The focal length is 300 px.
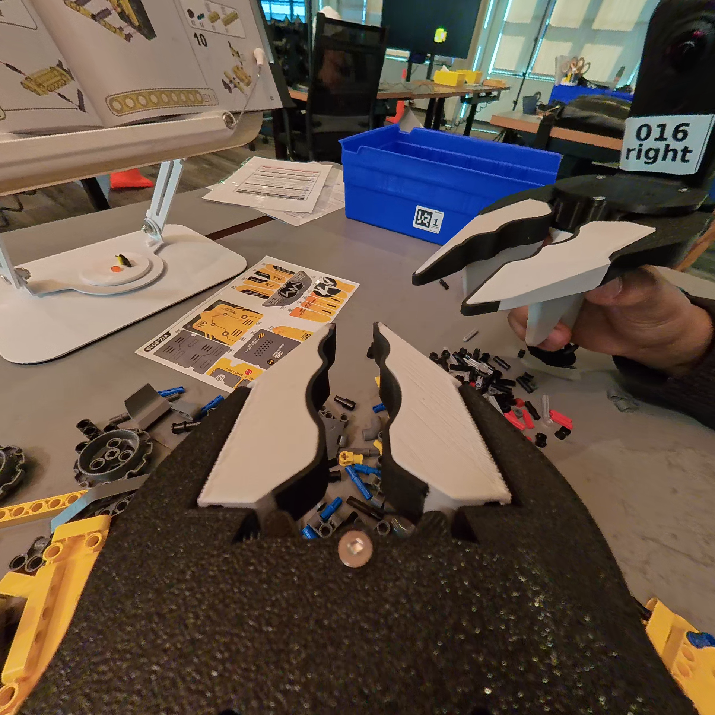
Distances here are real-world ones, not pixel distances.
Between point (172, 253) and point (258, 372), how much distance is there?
0.223 meters

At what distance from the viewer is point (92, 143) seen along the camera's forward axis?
18.3cm

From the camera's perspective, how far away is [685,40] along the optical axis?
0.136 m

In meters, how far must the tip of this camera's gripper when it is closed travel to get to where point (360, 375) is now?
0.108

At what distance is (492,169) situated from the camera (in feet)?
1.683

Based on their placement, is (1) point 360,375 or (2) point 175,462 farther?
(1) point 360,375

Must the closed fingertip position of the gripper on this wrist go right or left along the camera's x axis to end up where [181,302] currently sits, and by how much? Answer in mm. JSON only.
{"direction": "left", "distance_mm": 178}

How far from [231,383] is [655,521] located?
1.005ft

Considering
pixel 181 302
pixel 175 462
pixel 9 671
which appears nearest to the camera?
pixel 175 462

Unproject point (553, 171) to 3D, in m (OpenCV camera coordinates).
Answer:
(0.313, -0.297, 0.479)

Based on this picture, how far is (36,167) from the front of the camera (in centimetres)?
16.9

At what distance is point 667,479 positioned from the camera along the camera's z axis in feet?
0.698

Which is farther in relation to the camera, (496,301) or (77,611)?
(496,301)

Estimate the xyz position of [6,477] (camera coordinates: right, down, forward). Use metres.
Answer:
(-0.197, 0.067, 0.168)

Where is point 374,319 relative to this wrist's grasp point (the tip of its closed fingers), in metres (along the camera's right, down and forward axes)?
(0.018, -0.025, 0.158)

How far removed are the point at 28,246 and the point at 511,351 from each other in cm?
54.7

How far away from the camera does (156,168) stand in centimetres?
271.9

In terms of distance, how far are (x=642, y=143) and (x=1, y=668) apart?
40.2 centimetres

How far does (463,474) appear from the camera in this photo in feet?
0.225

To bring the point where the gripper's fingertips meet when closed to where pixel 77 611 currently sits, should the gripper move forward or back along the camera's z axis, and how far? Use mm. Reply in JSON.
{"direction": "back", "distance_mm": 104}

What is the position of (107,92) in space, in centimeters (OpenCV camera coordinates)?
(-16.0, -16.9, 19.2)

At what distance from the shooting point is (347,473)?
197mm

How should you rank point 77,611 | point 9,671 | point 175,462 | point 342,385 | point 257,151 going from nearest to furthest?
point 77,611
point 175,462
point 9,671
point 342,385
point 257,151

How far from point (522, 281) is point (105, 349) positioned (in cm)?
31.0

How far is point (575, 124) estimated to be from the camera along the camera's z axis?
3.942 ft

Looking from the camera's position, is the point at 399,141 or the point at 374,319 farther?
the point at 399,141

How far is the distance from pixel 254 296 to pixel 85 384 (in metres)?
0.159
